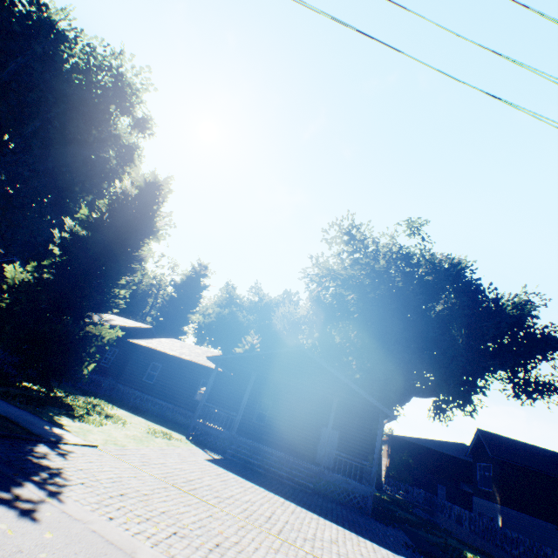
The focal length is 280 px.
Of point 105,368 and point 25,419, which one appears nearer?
point 25,419

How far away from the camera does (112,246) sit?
15148 mm

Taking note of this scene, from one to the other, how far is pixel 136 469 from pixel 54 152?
32.4m

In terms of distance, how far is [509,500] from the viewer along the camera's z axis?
2264 cm

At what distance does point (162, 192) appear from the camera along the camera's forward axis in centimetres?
1842

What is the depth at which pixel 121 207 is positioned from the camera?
16.0m

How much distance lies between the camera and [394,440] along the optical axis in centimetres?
4497

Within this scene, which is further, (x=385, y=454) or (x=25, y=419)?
(x=385, y=454)

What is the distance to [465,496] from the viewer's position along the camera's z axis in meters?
40.2

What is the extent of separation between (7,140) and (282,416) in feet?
121

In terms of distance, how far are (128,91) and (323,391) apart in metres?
48.6

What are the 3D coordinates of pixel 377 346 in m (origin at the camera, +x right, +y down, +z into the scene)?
(10.74, 7.40, 30.55)

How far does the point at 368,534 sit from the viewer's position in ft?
31.7

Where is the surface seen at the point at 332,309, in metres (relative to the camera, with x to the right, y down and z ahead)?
(6.18, 3.47, 32.16)

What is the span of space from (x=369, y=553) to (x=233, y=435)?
9254 millimetres

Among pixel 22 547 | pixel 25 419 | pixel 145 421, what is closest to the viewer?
pixel 22 547

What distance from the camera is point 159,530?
4.62 m

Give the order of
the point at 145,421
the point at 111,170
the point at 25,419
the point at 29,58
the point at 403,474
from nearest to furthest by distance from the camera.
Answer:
the point at 25,419 < the point at 145,421 < the point at 29,58 < the point at 403,474 < the point at 111,170

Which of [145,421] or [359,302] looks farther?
[359,302]

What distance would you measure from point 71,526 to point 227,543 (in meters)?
2.57

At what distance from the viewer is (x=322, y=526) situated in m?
8.55

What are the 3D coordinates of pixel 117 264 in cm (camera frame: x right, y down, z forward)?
(-832, -74, 1436)

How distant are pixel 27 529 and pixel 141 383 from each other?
2194cm
